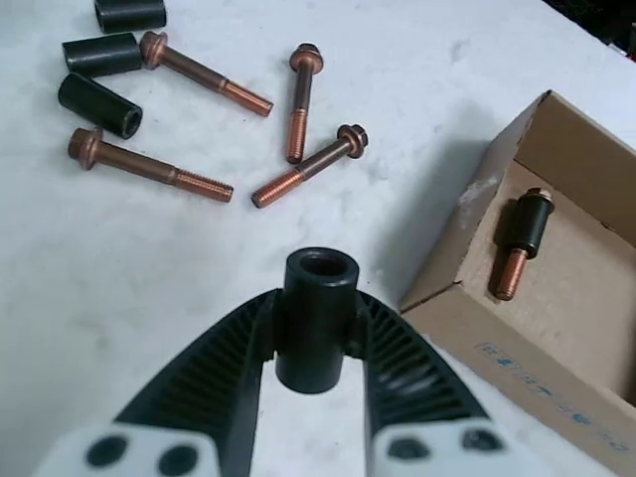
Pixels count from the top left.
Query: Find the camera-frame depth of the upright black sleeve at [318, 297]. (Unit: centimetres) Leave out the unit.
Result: 11.4
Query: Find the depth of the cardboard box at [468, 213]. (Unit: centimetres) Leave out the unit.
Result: 21.6
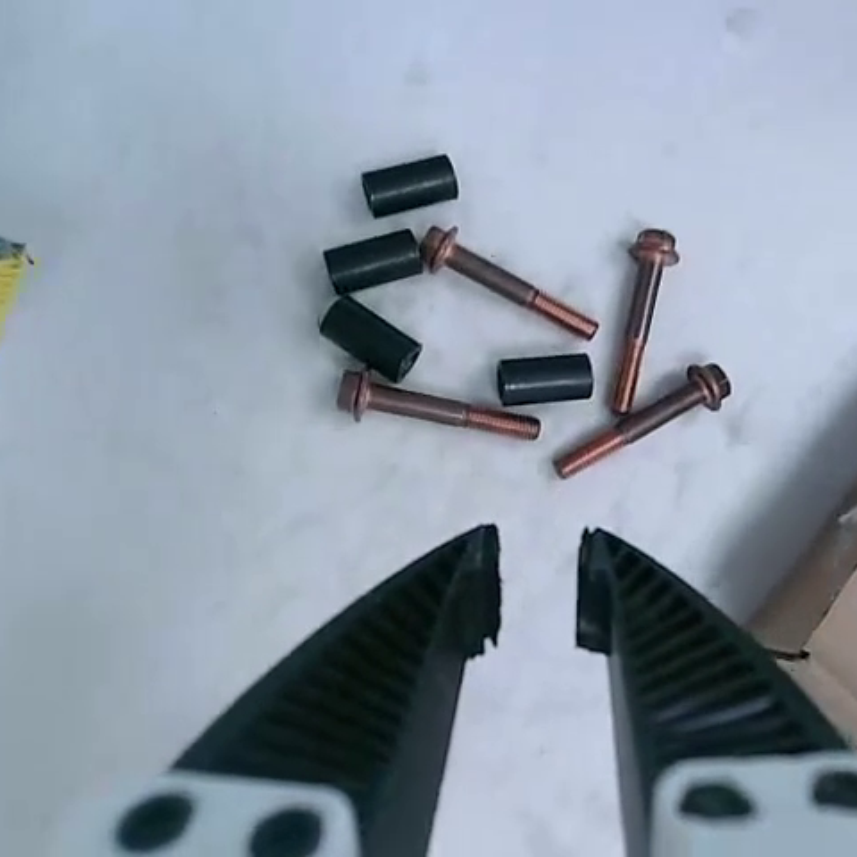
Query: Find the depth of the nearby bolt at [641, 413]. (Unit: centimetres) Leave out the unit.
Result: 30.9
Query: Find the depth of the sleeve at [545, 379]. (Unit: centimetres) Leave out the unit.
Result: 30.0
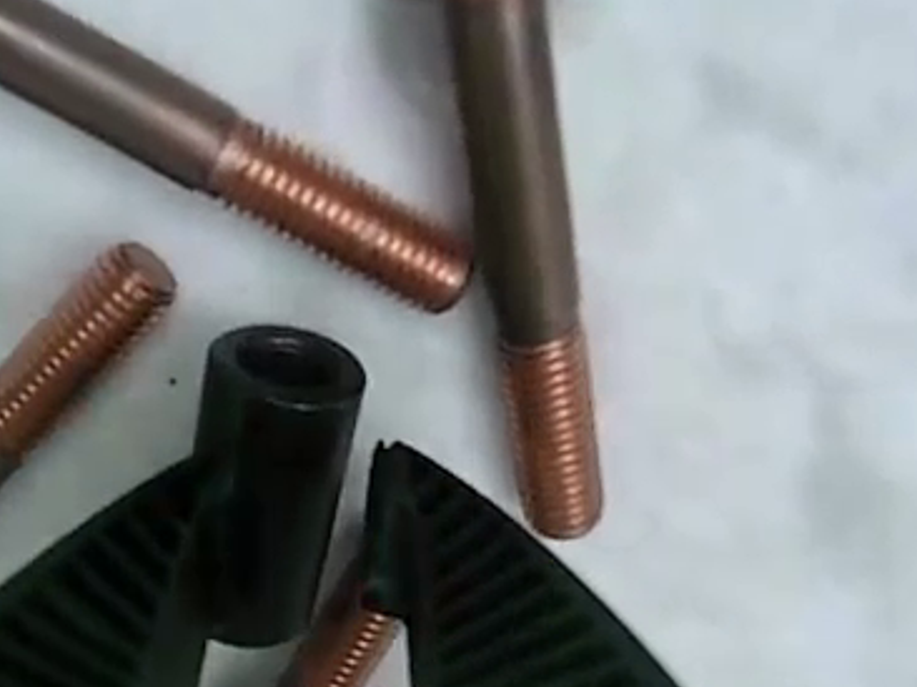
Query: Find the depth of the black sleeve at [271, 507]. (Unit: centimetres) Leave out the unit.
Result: 12.3
